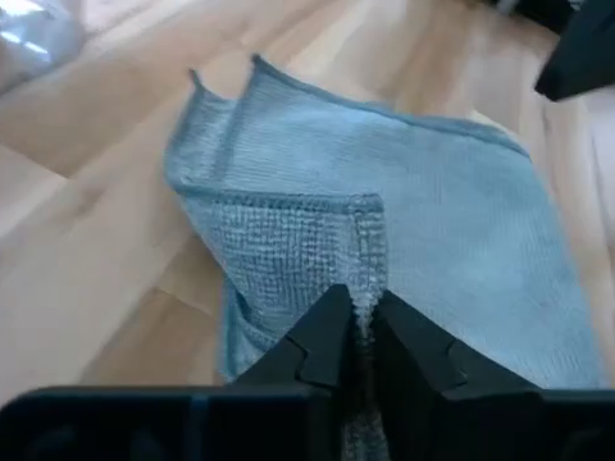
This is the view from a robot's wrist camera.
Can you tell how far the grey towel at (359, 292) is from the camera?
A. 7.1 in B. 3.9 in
B
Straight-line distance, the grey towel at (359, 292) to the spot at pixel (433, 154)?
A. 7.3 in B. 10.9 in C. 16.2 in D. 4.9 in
D
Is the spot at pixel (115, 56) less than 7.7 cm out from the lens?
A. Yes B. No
B
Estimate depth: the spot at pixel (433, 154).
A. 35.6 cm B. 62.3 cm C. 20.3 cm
C
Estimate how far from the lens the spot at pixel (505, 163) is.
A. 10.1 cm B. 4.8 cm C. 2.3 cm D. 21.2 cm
D
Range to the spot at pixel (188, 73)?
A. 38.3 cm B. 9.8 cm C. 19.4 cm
C
